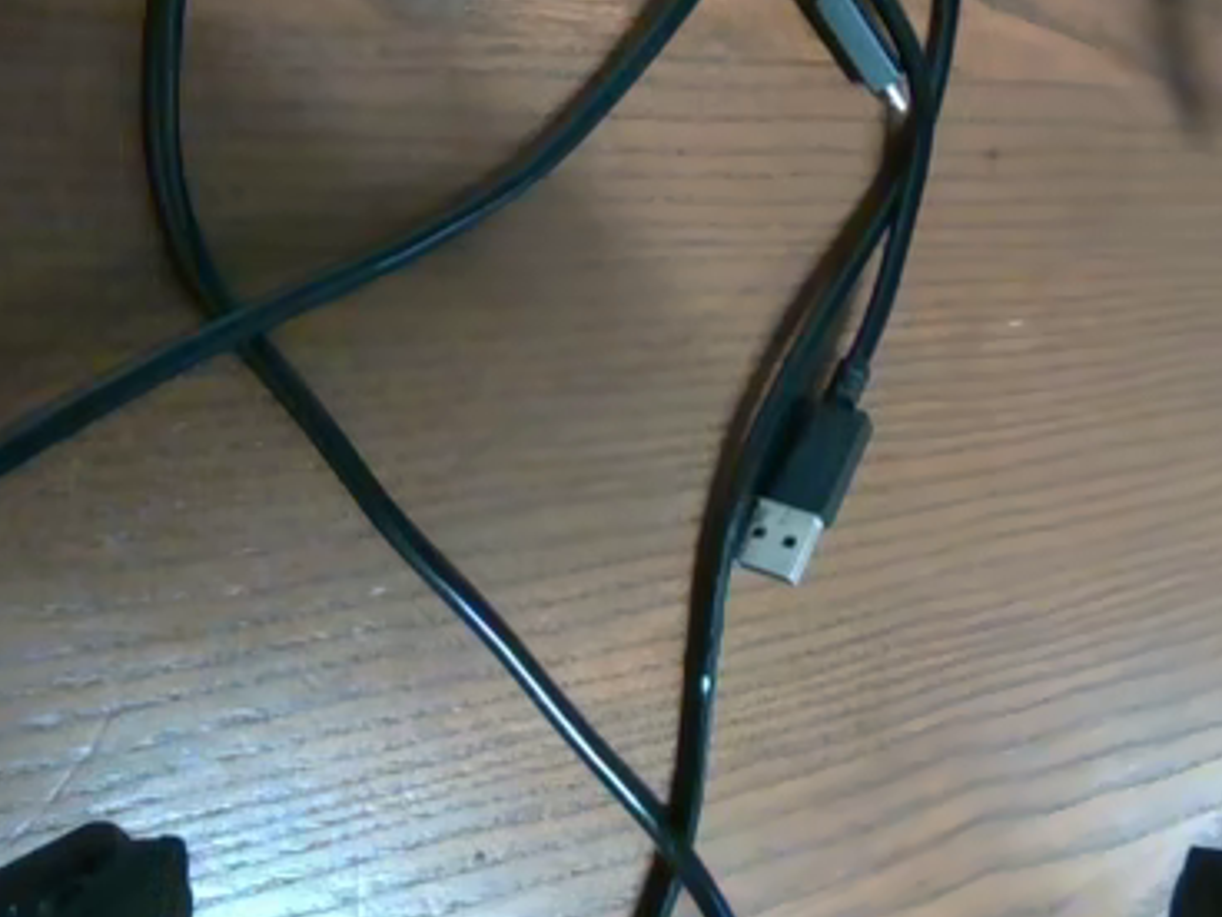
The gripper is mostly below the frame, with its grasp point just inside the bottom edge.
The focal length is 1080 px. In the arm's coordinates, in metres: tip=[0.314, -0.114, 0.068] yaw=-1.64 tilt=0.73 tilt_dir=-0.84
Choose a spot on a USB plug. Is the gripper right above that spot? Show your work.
USB plug: pixel (805, 490)
Where the gripper would land: (401, 753)
Gap right in the picture ≈ 0.068 m
Gap up in the picture ≈ 0.042 m
Picture right, in the arm's axes = (cos(yaw), sin(yaw)) = (cos(-1.64), sin(-1.64)) = (-0.069, -0.998)
Picture up, in the arm's axes = (-sin(yaw), cos(yaw)) = (0.998, -0.069)
Move = gap right * picture right + gap up * picture up = 0.068 * (-0.069, -0.998) + 0.042 * (0.998, -0.069) = (0.037, -0.071) m
Target = tip + move = (0.314, -0.114) + (0.037, -0.071) = (0.351, -0.185) m
Distance to move = sqrt(0.037^2 + (-0.071)^2) = 0.080 m
Lined up (within 0.02 m)? 0.080 >= 0.02, so no
